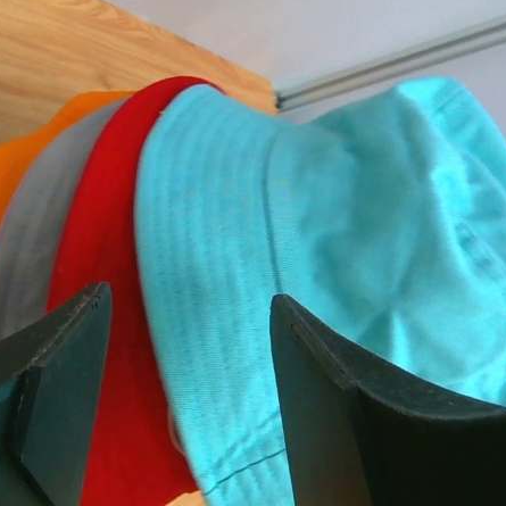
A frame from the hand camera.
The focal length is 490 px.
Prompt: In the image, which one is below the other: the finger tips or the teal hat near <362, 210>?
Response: The finger tips.

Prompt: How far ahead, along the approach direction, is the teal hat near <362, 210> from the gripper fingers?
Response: 2.0 in.

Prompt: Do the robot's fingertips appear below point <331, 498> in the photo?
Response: No.

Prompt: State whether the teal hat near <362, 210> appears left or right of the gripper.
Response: Right.

